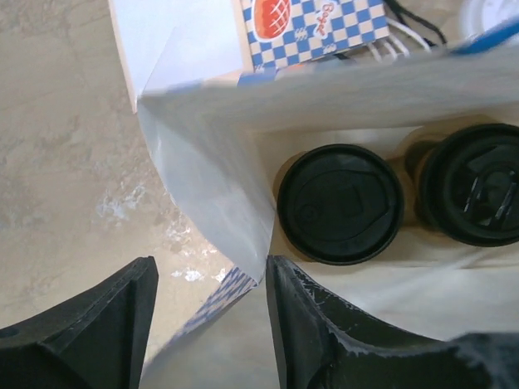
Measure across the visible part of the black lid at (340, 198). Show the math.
Real size ≈ 8.4 cm
Edge pixels: (340, 144), (340, 265)
Size in the image = 265 - 144 = 121 px
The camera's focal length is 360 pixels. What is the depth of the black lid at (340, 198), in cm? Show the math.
Distance = focal length × real size / size in the image = 360 × 8.4 / 121 = 25.0 cm
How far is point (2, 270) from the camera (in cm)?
45.4
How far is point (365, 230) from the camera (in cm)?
24.2
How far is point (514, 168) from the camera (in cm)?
23.7
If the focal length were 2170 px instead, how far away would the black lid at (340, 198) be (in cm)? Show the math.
Distance = focal length × real size / size in the image = 2170 × 8.4 / 121 = 150.6 cm
